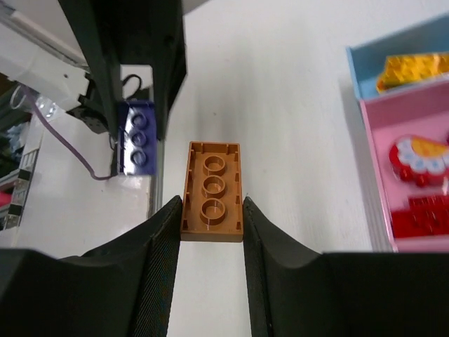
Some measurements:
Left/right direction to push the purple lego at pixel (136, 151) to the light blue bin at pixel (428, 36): right.
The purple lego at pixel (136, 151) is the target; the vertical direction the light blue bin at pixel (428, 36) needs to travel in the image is down.
